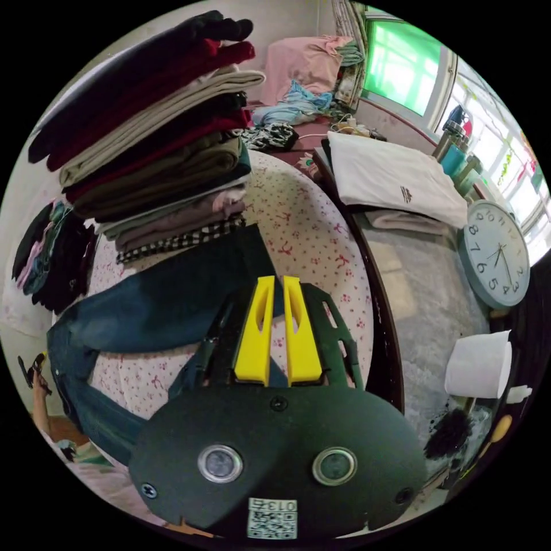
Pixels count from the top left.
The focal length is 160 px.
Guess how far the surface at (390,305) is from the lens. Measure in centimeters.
about 21.5 centimeters
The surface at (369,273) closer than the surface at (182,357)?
nope
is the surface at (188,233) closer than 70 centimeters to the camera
yep
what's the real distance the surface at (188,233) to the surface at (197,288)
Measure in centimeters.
about 11.3 centimeters
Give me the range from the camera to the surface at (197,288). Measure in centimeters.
about 25.8 centimeters
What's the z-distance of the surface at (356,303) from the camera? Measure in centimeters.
about 24.8 centimeters
